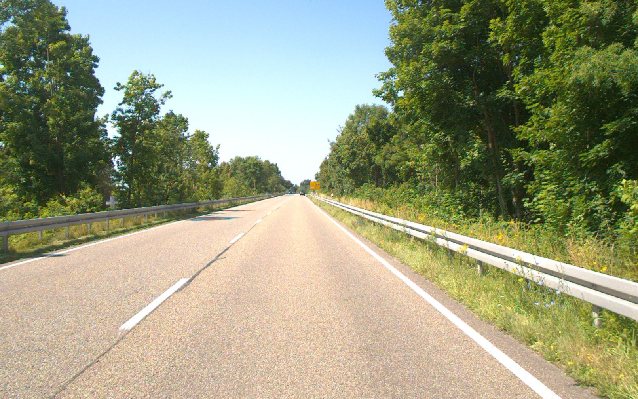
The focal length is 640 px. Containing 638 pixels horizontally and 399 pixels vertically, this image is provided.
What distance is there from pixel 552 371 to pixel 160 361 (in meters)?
3.51

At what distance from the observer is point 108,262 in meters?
13.7

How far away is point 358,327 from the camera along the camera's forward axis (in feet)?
24.0

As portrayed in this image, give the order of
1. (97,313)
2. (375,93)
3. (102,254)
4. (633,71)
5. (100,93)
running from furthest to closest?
(100,93) → (375,93) → (102,254) → (633,71) → (97,313)

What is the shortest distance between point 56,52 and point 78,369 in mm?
36185

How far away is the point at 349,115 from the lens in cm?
6927

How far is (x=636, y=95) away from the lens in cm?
1576

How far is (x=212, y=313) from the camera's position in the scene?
26.0 ft

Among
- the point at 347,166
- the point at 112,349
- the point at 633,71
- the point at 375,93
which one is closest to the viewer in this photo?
the point at 112,349

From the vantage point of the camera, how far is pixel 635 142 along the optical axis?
1759cm

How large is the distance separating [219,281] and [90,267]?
10.8 feet

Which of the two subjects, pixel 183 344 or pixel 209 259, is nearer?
pixel 183 344

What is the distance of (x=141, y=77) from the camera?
48.4 meters

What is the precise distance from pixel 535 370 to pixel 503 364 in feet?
1.24

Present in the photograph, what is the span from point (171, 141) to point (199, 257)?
178 feet

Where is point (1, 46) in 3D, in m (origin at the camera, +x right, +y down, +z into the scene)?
(-16.06, -7.39, 32.02)

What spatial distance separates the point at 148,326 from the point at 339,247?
10.4 m

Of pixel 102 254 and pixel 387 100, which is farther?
pixel 387 100

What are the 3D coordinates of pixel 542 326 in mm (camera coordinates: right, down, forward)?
(2304, 1247, 6628)

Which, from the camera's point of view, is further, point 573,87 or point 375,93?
point 375,93

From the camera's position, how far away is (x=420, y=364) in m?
5.75

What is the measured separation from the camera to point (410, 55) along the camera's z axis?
26676mm

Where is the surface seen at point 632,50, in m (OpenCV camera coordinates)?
(7.63, -3.45, 15.58)
